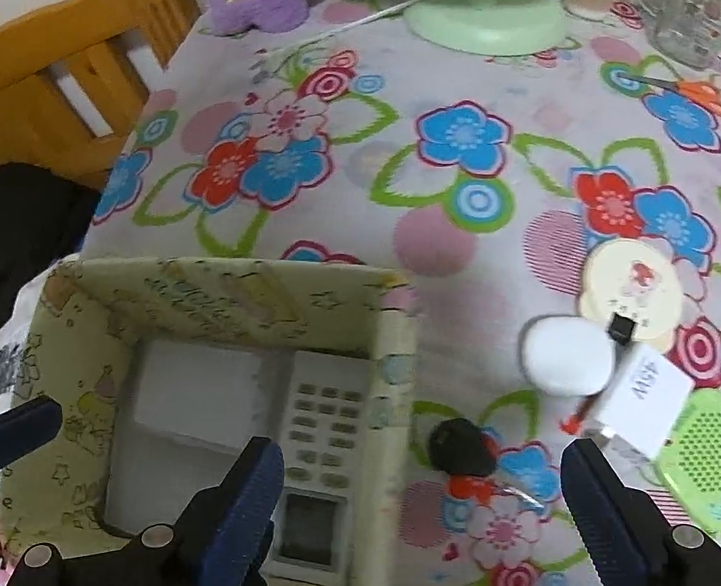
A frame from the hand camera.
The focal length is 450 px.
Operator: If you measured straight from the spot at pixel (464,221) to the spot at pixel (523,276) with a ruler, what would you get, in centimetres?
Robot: 5.6 cm.
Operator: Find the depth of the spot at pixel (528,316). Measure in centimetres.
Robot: 26.0 cm.
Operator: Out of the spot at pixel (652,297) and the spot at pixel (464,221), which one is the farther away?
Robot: The spot at pixel (464,221).
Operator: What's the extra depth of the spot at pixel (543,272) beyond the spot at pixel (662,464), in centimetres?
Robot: 6.9 cm.
